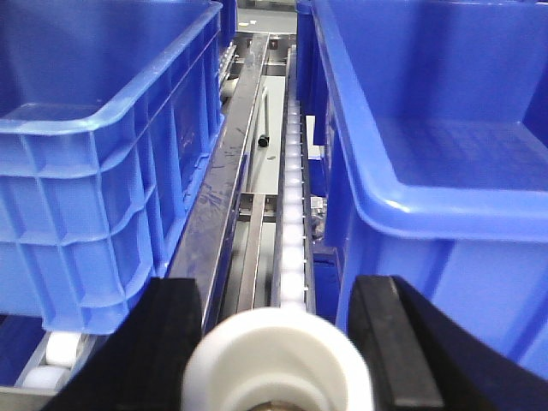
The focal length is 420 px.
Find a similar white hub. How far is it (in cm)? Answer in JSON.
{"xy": [278, 364], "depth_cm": 9.5}
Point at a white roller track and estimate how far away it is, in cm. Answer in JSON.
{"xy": [293, 215], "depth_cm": 46.0}
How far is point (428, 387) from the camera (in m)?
0.07
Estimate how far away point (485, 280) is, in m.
0.21
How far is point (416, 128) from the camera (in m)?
0.60
